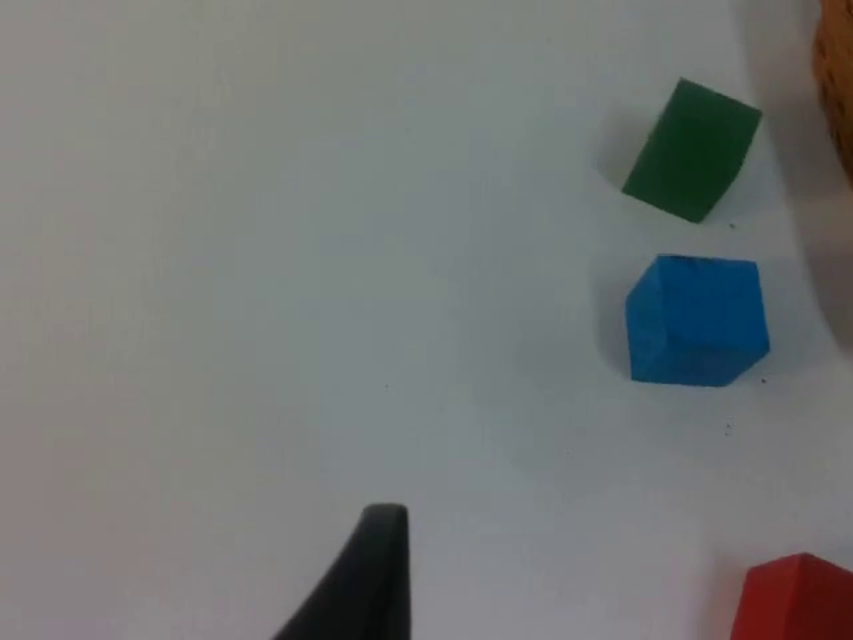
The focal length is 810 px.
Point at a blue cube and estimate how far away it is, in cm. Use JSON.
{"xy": [696, 322], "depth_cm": 39.1}
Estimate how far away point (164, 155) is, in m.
0.460
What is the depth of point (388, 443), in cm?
40.0
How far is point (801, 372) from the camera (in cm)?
44.0
